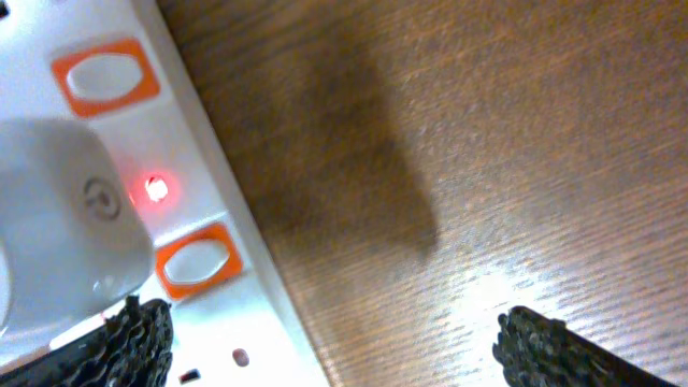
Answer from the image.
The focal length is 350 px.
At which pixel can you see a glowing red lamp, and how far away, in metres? [158, 188], 0.09 m
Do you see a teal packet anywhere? nope
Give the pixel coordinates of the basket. This photo doesn't show any basket.
